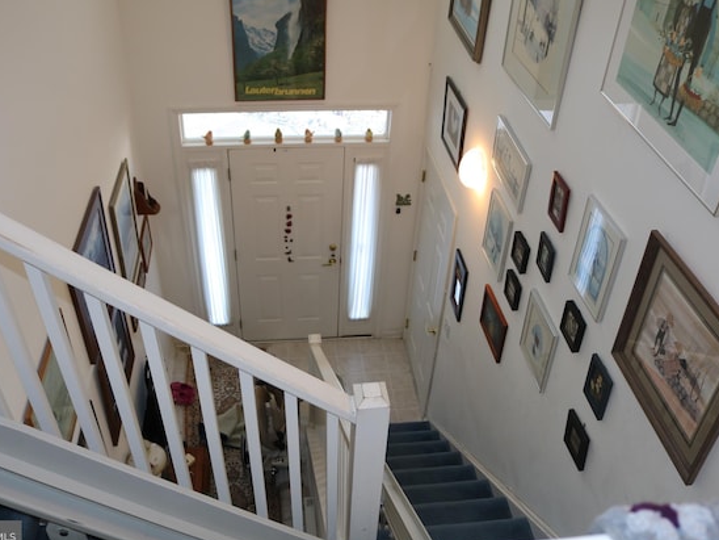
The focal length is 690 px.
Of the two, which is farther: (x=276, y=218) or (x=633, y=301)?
(x=276, y=218)

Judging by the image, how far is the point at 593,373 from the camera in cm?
261

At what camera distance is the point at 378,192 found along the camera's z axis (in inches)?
226

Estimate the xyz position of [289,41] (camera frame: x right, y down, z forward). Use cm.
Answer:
(-50, -162, 493)

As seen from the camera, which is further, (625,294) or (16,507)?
(625,294)

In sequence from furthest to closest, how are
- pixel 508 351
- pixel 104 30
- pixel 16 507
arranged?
pixel 104 30
pixel 508 351
pixel 16 507

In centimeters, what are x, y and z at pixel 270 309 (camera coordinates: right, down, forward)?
(-81, 36, 637)

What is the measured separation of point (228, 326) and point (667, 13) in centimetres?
499

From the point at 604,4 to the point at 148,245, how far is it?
3884mm

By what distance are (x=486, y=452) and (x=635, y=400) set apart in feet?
6.05

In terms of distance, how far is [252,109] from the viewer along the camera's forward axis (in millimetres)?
5224

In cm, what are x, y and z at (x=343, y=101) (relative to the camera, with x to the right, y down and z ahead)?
(-12, -127, 524)

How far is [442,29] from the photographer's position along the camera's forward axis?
482 centimetres

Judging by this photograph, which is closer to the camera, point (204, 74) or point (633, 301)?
point (633, 301)

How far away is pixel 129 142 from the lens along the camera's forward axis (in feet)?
16.0

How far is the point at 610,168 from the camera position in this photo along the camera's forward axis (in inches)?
96.9

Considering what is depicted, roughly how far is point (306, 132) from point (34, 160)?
2.79 m

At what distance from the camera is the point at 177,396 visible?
217 inches

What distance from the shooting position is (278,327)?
6.48m

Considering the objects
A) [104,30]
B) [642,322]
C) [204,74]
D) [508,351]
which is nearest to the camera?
[642,322]

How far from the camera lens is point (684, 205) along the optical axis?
2.04m

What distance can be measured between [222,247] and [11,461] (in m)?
4.30

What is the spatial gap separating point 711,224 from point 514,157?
154cm
